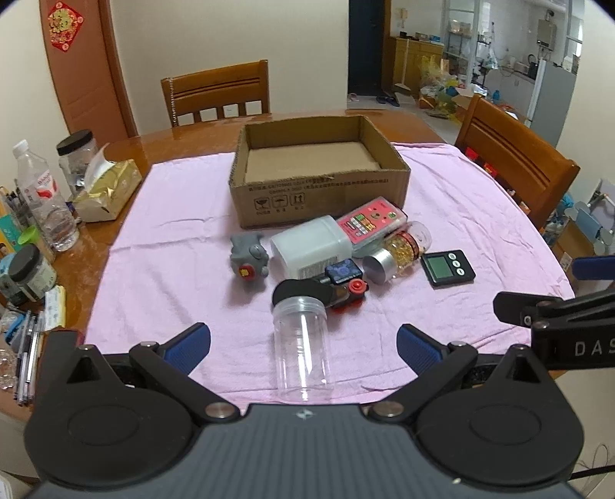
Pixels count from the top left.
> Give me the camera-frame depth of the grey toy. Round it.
31 centimetres.
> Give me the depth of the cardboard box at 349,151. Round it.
54 centimetres.
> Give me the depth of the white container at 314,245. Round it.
33 centimetres.
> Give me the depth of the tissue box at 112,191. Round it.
42 centimetres.
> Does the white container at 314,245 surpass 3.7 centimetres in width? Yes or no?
Yes.
